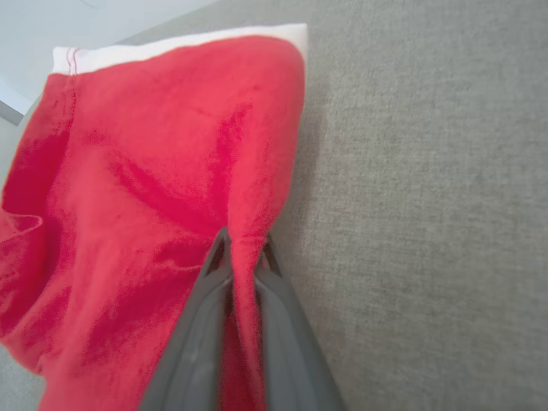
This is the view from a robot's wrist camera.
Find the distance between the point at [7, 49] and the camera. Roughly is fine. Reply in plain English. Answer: Around 554mm.
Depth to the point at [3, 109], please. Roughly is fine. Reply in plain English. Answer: 751mm or so.
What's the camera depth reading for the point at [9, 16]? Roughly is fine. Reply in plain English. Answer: It's 477mm away.
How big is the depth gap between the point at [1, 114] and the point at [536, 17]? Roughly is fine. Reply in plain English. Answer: Roughly 646mm farther from the camera.
